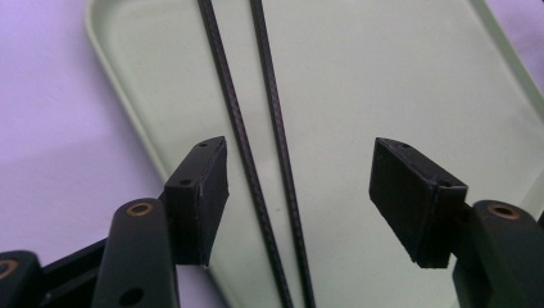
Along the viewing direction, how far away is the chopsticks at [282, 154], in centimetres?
~16 centimetres

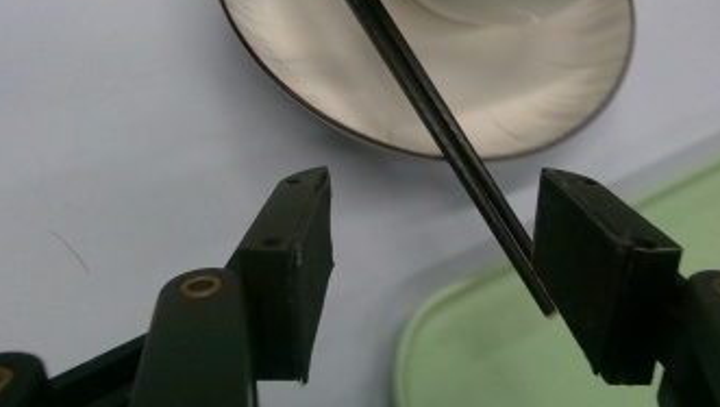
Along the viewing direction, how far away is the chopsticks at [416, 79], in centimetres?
~15 centimetres

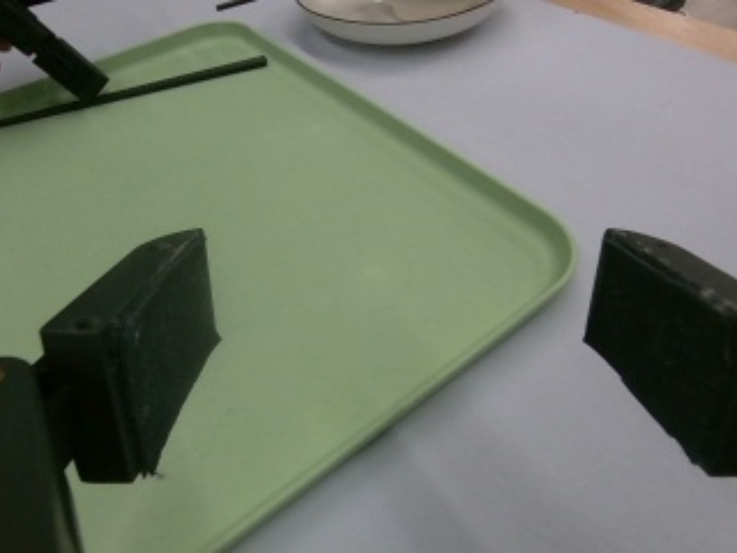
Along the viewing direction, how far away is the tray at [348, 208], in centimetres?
~27 centimetres

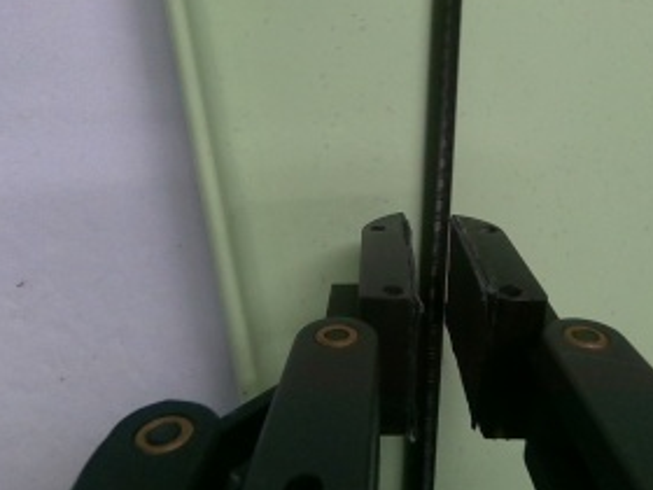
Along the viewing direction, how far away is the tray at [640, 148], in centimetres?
~14 centimetres

